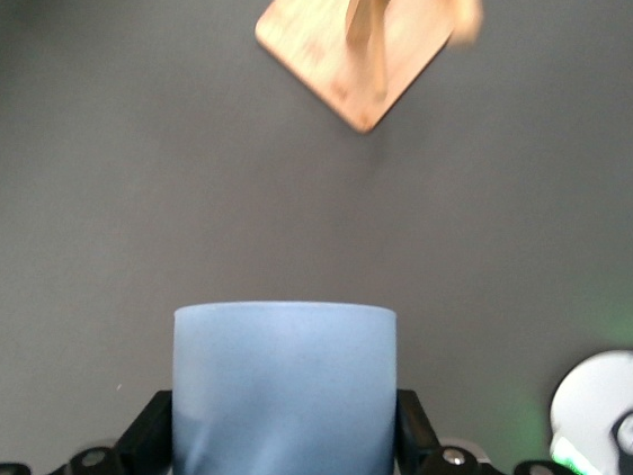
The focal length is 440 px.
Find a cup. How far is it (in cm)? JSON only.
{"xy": [284, 385], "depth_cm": 11.3}
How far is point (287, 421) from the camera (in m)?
0.113
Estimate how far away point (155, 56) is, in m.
0.462
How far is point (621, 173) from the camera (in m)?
0.491
